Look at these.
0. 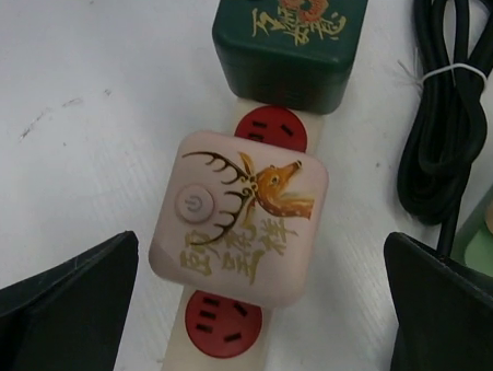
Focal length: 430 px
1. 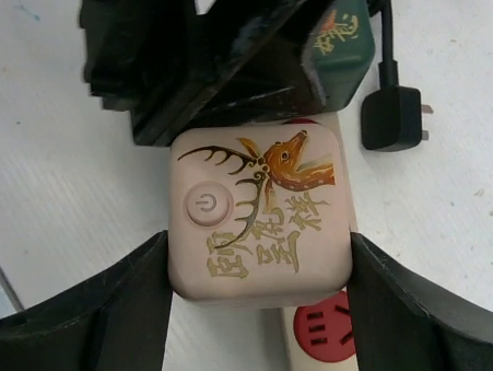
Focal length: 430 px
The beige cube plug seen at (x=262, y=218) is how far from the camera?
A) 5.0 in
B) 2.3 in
A) 5.0 in
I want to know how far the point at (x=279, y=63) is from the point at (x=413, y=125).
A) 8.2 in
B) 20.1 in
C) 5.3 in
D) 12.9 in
C) 5.3 in
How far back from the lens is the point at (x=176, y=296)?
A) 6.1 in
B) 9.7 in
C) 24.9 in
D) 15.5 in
B) 9.7 in
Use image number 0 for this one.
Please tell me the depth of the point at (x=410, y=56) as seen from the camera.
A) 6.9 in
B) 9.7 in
B) 9.7 in
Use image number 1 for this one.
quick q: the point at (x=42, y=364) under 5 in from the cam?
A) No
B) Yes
B) Yes
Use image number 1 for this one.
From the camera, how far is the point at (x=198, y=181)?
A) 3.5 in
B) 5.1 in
B) 5.1 in
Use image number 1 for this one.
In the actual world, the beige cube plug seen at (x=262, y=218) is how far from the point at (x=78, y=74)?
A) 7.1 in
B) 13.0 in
A) 7.1 in
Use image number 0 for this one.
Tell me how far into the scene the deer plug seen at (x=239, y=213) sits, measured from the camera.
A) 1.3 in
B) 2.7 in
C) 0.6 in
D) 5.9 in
D) 5.9 in
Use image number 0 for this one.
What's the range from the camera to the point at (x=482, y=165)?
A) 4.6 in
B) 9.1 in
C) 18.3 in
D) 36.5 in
B) 9.1 in
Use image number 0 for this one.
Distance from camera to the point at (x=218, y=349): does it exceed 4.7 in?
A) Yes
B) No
A) Yes
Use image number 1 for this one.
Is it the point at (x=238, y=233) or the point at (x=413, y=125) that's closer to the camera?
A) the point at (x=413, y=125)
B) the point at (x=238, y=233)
B) the point at (x=238, y=233)
